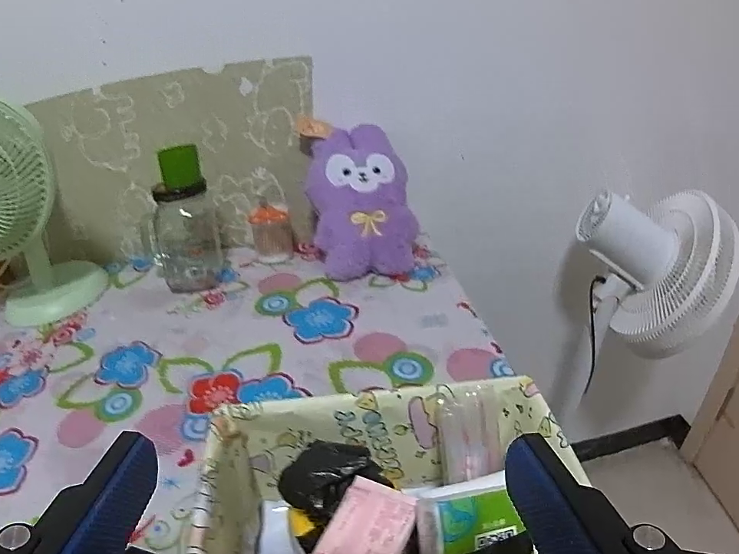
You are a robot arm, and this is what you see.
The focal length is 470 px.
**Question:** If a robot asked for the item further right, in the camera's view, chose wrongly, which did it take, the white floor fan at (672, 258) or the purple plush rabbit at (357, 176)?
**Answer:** the purple plush rabbit

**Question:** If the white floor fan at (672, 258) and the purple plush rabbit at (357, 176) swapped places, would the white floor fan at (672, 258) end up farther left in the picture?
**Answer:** yes

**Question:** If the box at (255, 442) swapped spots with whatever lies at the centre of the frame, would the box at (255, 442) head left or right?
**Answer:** right

